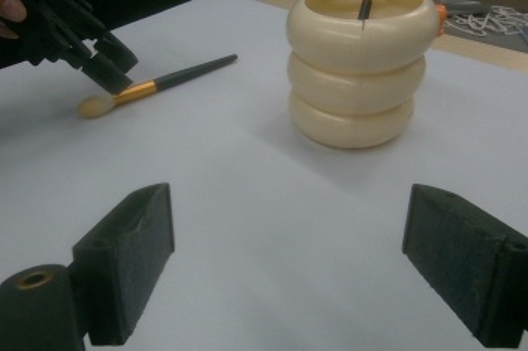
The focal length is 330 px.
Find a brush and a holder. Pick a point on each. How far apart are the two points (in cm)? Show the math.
Brush: at (154, 84), depth ≈ 34.7 cm
Holder: at (353, 73), depth ≈ 21.4 cm
Gap across the image ≈ 17.6 cm
Depth gap = 34.7 − 21.4 = 13.3 cm
Total distance = √(gap across the image² + depth gap²) = √(17.6² + 13.3²) = 22.1 cm
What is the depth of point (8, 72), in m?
0.41
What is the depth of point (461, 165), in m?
0.24
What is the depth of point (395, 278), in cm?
18.6
